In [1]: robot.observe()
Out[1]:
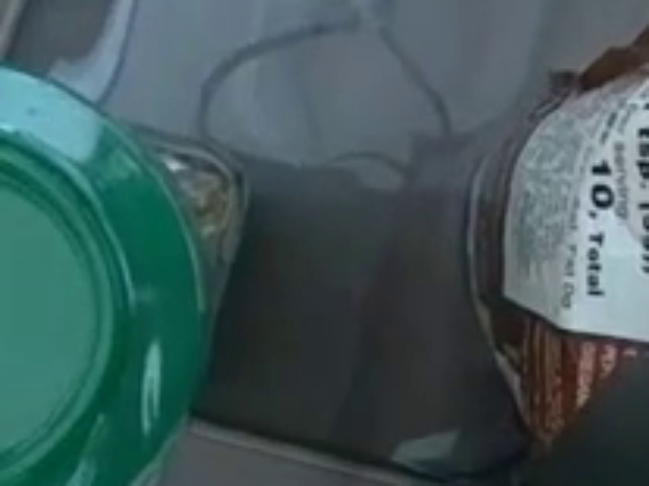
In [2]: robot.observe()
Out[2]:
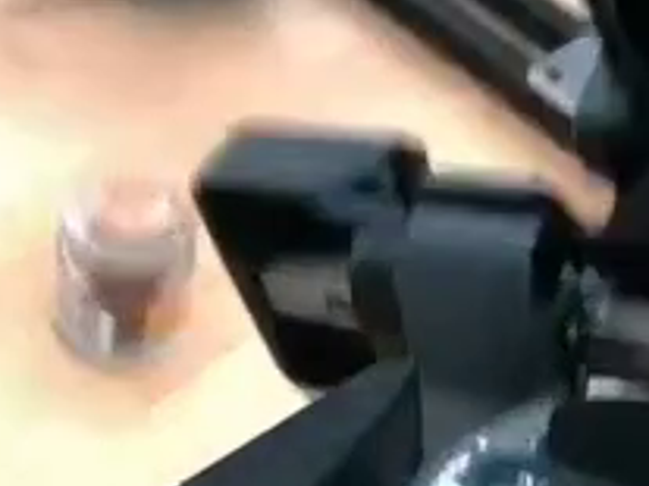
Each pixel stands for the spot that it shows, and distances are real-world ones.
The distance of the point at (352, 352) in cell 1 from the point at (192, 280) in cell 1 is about 113 millimetres.
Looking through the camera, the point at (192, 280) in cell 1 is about 96 millimetres away.
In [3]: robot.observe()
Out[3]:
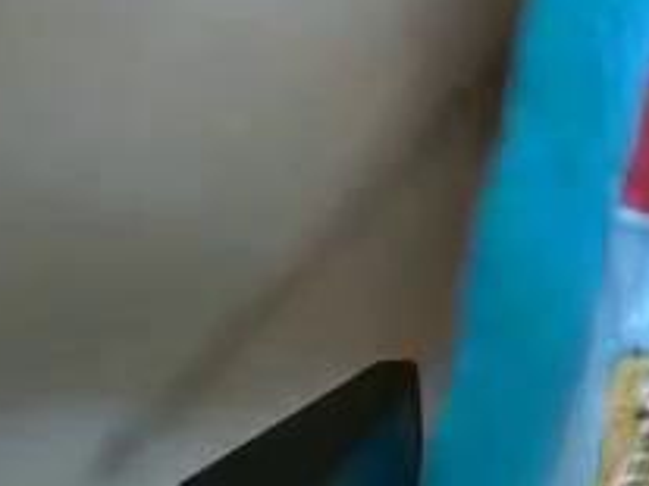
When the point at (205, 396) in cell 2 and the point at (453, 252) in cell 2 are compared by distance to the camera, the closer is the point at (453, 252) in cell 2.
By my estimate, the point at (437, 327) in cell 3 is 133 millimetres from the camera.
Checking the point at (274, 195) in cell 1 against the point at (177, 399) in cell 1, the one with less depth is the point at (177, 399) in cell 1.
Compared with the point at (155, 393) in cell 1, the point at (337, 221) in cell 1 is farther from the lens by 111 millimetres.
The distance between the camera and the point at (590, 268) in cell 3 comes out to 99 millimetres.
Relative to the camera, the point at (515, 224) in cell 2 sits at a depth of 146 millimetres.
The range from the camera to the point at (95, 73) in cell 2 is 451 millimetres.
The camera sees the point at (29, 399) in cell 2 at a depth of 343 millimetres.
